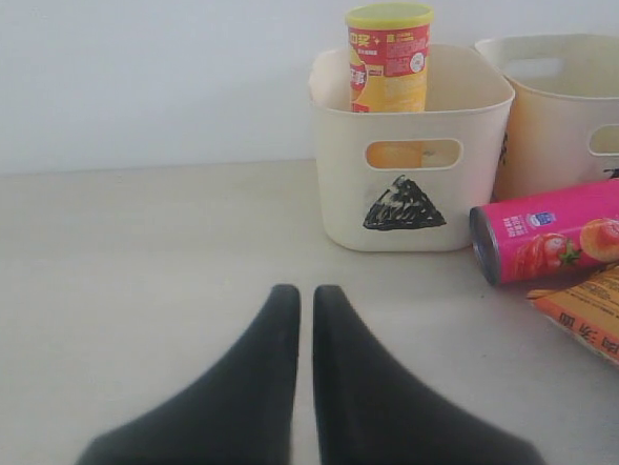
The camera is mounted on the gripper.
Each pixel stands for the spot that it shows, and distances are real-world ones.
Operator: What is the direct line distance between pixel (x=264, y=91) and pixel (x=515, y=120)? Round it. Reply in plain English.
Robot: 31 cm or so.
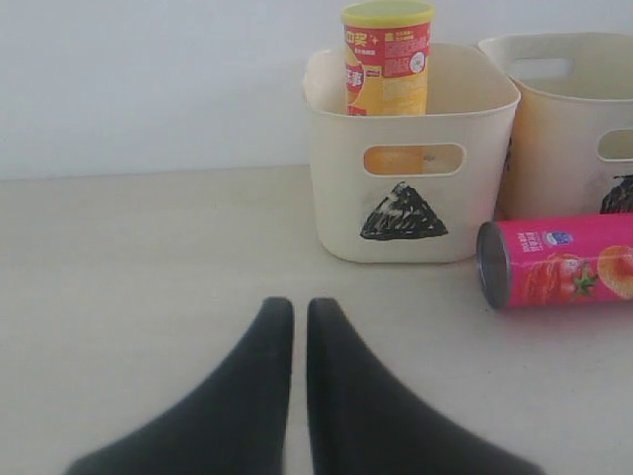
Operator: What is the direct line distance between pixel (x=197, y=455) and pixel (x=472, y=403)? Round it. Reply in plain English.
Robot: 33 cm or so.
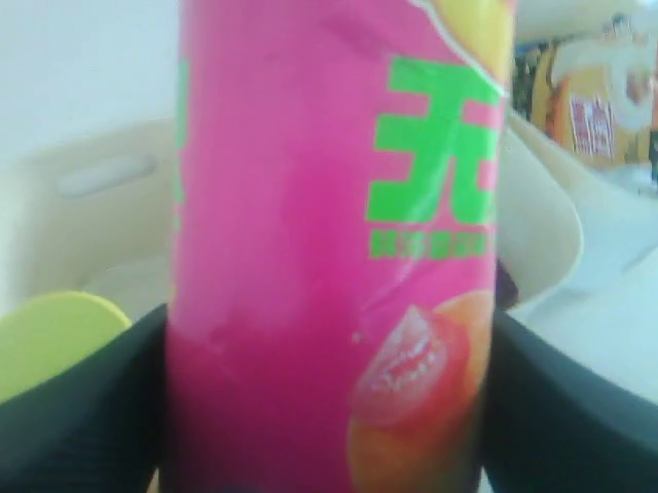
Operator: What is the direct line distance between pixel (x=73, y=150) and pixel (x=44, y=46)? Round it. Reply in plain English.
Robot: 7 cm or so.
